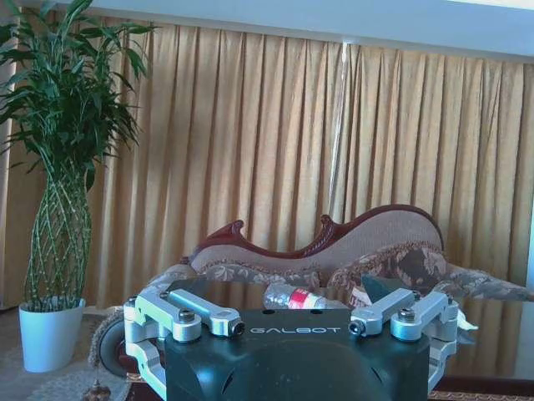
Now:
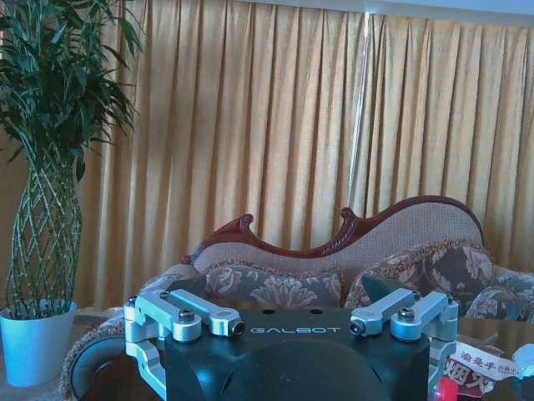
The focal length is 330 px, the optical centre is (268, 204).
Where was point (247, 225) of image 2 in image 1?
[238, 229]
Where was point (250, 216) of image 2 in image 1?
[241, 222]
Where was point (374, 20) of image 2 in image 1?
[351, 49]
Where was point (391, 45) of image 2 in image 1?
[366, 71]
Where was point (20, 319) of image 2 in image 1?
[37, 312]
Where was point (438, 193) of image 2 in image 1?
[408, 201]
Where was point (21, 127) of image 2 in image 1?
[42, 143]
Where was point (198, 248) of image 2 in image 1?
[195, 250]
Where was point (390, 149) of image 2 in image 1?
[366, 162]
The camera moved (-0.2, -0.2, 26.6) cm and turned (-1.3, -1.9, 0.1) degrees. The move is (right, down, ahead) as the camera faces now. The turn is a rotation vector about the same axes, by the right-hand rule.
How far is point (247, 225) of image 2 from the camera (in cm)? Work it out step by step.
In image 1: (238, 229)
Lens distortion: small
With the camera's turn undone = (238, 229) rotated by (1.3, 1.9, -0.1) degrees = (249, 221)
Parallax in y = 221 − 225 = -4 px, too small to triangulate
Depth ≈ 185.5 cm
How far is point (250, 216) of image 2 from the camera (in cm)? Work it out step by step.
In image 1: (241, 222)
Lens distortion: small
With the camera's turn undone = (241, 222) rotated by (1.3, 1.9, -0.1) degrees = (252, 215)
Parallax in x = 252 − 250 = 2 px, too small to triangulate
Depth ≈ 185.1 cm
